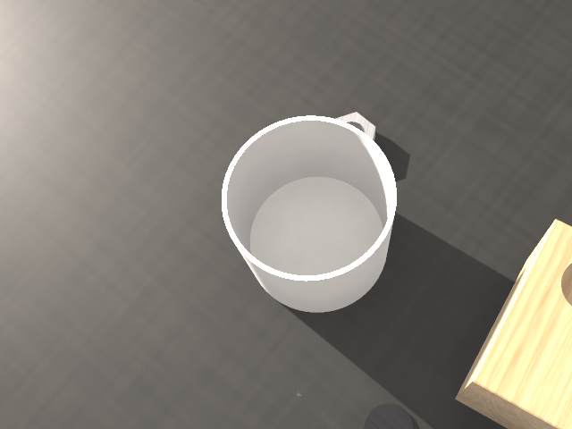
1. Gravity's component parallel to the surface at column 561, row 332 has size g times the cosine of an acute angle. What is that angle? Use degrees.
Around 90 deg
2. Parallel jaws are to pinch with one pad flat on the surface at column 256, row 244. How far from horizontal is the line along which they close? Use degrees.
Around 90 deg
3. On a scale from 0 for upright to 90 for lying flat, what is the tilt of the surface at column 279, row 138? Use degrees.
Around 1 deg
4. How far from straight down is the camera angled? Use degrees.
Around 19 deg
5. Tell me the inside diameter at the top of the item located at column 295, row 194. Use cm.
Around 6.0cm
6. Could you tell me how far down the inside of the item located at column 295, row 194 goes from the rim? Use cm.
Around 5.4cm
